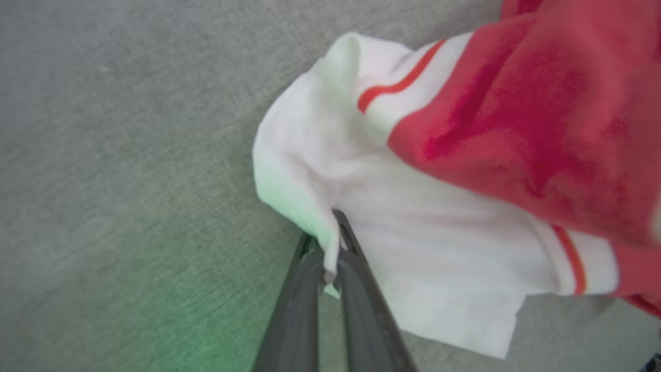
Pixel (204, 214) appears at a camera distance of 0.086 meters.
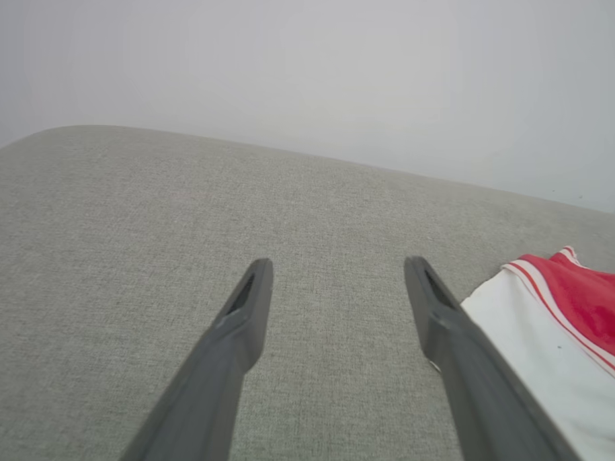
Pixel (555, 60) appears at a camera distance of 0.485 meters.
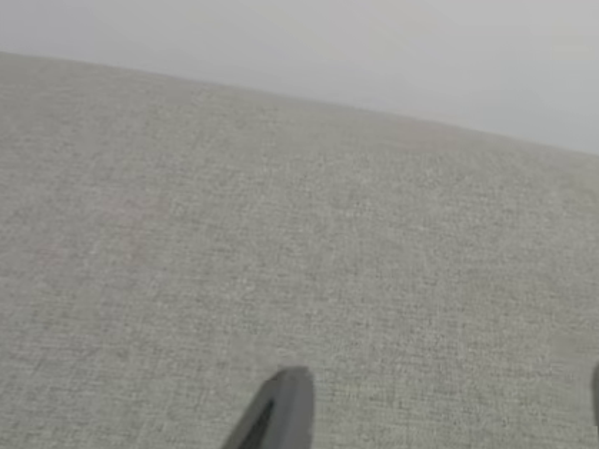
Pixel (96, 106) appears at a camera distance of 0.398 meters.
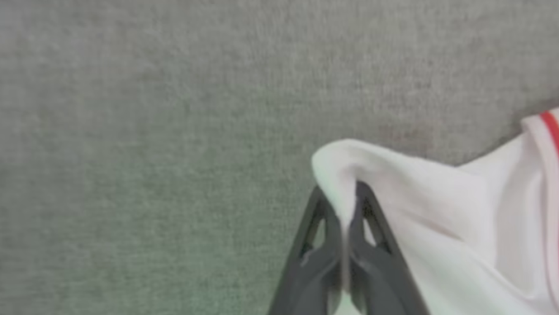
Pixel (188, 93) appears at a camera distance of 0.123 meters.
